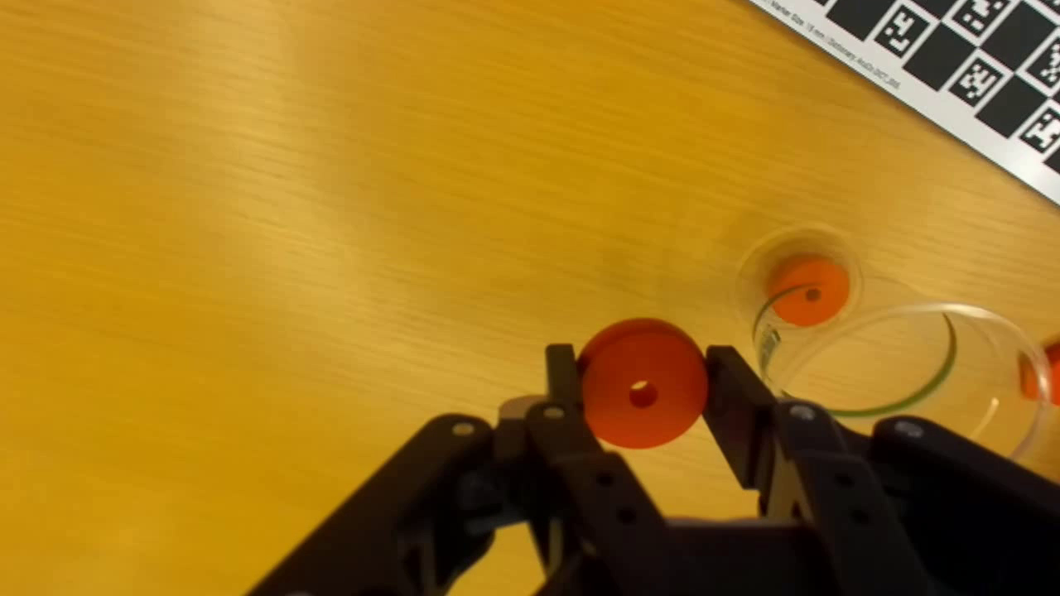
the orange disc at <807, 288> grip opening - 3.9 centimeters
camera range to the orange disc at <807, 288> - 29.2 centimeters
